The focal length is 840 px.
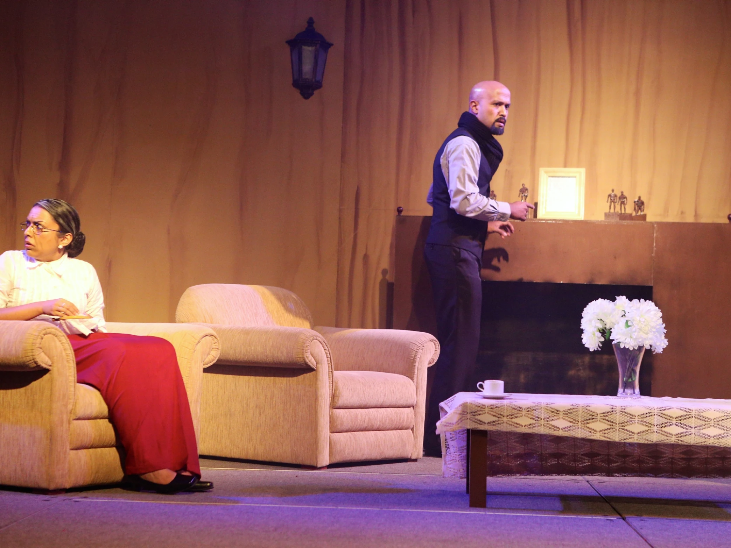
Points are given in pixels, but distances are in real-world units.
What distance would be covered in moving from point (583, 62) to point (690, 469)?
2961 millimetres

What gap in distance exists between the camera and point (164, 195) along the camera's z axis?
5.11m

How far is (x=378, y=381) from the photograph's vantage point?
3674mm

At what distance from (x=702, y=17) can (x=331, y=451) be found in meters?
3.46

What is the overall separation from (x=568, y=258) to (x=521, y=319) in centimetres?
52

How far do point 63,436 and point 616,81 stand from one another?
3801mm

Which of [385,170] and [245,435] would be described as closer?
[245,435]

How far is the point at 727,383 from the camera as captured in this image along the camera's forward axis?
15.2 feet

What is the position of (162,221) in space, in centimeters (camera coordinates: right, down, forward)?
(-123, -32, 511)

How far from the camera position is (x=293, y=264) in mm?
5128

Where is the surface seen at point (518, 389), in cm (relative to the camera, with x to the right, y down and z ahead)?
(89, 67, 490)

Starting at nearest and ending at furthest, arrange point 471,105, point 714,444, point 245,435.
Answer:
1. point 714,444
2. point 245,435
3. point 471,105

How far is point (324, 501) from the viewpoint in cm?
271

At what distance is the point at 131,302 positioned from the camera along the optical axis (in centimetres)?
513

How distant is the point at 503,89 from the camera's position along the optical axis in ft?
14.2

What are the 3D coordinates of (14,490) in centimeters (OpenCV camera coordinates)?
(-114, 70, 275)

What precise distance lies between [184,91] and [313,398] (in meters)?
2.50

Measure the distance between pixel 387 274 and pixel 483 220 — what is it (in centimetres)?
103

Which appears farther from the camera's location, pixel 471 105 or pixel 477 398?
pixel 471 105

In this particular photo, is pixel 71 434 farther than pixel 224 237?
No

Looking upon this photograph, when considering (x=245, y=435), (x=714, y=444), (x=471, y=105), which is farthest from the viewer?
(x=471, y=105)

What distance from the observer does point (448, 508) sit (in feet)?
8.67

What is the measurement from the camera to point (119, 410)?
2780 mm
